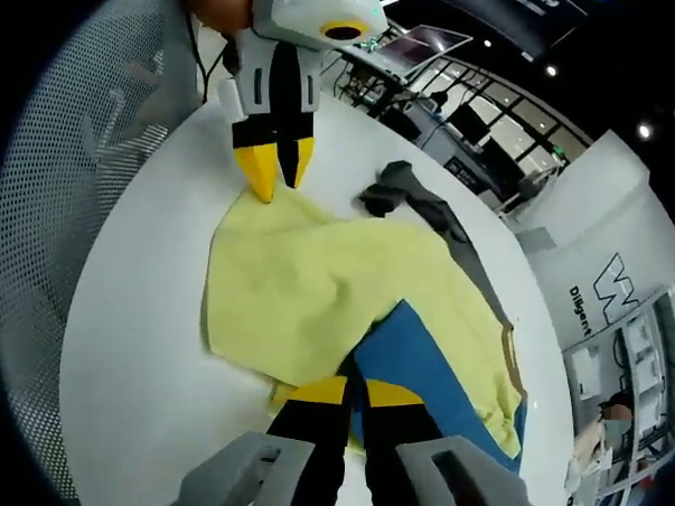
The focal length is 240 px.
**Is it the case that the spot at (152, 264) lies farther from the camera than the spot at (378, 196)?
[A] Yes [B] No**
[B]

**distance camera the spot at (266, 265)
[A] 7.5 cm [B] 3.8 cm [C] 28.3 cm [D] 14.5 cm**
[D]

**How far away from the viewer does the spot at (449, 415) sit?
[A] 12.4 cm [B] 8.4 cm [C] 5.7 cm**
[A]

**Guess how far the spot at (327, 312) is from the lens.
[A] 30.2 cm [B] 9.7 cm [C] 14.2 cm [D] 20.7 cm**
[C]

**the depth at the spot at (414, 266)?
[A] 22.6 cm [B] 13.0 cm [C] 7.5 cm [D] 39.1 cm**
[A]

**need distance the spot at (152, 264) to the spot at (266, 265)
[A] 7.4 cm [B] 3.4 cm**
[A]

